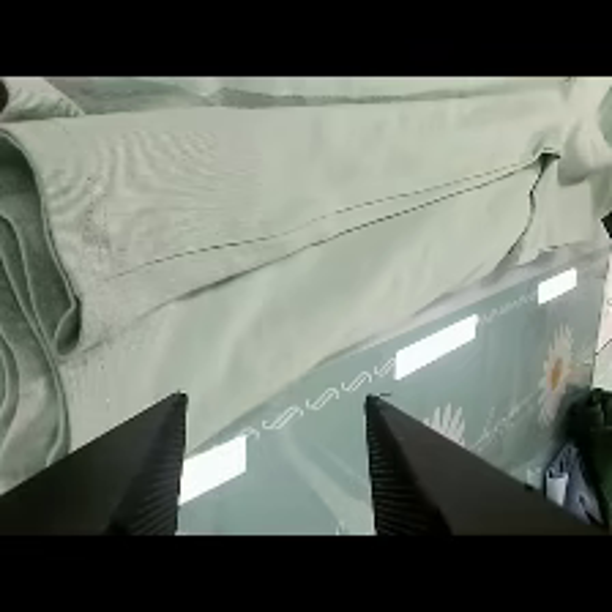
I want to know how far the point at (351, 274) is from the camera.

357 mm

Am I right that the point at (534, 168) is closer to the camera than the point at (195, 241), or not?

no

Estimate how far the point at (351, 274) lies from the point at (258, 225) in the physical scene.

84 mm

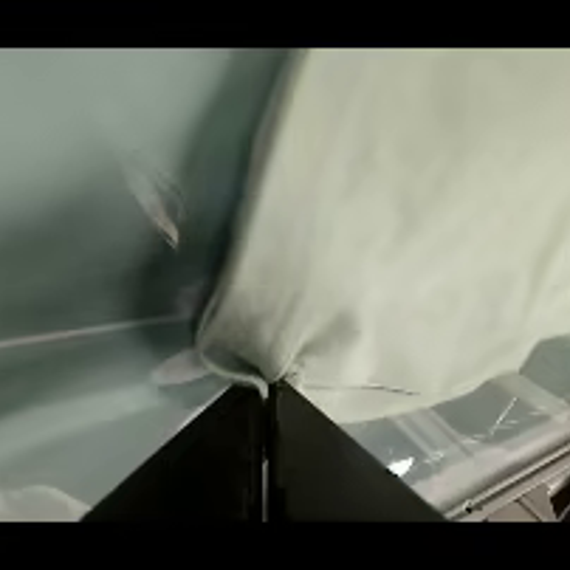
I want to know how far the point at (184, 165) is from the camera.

123 mm

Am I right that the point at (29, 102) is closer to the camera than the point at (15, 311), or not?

yes

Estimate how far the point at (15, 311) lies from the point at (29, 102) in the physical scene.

40 mm

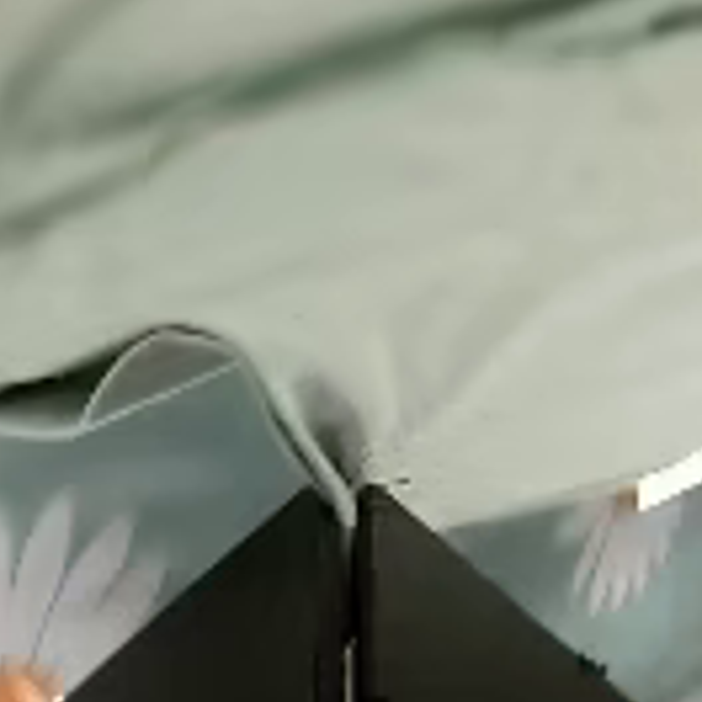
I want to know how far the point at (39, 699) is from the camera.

329 mm

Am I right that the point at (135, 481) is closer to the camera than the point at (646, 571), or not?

yes

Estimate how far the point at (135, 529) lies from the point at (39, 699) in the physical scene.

49 mm

